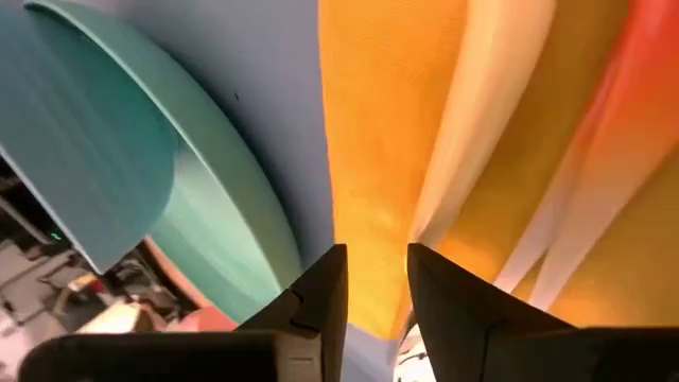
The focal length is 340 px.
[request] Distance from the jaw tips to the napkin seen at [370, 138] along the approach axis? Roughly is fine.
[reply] That'd be 2 cm.
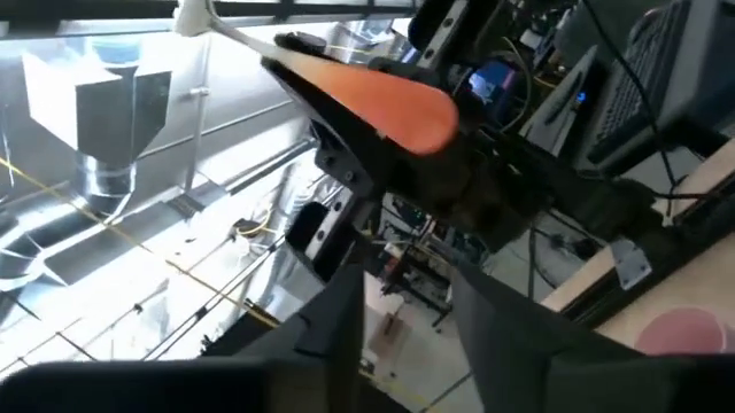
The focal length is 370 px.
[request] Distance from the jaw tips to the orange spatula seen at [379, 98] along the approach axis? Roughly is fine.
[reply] That'd be 3 cm.
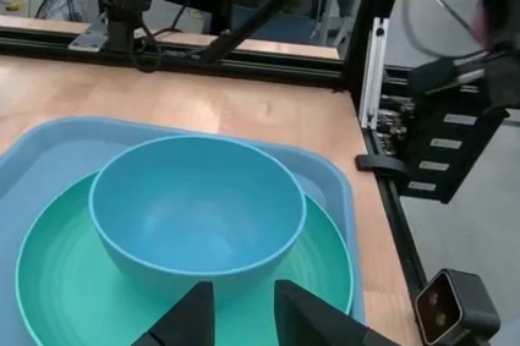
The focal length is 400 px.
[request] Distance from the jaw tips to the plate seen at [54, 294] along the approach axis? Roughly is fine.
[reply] That'd be 17 cm.
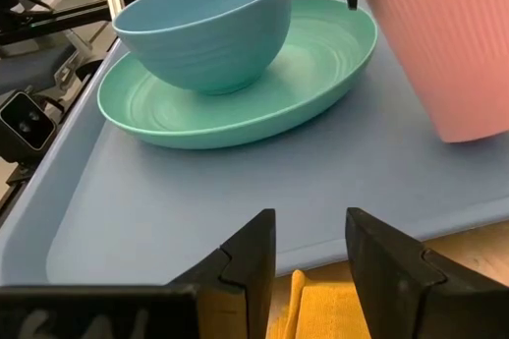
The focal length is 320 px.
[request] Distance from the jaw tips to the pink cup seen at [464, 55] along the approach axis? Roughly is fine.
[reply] That'd be 7 cm.
